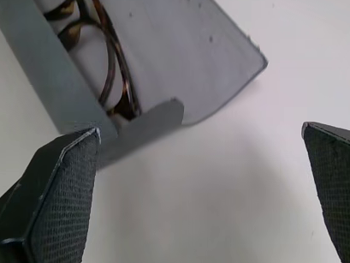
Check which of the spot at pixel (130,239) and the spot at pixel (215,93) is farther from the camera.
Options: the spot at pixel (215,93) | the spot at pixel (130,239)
the spot at pixel (215,93)
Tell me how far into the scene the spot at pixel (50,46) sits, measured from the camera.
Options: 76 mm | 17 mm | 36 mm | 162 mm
162 mm
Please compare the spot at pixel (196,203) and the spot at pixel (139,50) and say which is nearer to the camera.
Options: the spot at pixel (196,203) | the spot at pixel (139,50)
the spot at pixel (196,203)
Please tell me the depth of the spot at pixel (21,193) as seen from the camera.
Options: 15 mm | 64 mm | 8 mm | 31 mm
64 mm
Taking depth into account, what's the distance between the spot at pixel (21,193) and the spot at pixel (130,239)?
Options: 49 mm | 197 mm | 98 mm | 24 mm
98 mm
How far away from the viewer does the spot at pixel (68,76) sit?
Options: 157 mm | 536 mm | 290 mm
157 mm
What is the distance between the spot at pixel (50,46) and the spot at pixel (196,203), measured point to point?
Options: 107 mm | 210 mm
107 mm
